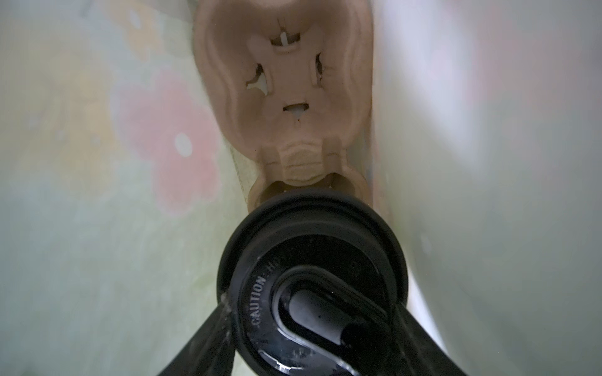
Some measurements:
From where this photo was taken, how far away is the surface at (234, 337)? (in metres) Somewhere near 0.08m.
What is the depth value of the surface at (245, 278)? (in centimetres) Approximately 8cm.
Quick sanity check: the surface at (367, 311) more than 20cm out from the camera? no
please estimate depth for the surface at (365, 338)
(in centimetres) 8cm, roughly.
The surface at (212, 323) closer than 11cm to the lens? yes
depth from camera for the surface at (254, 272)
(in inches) About 3in.
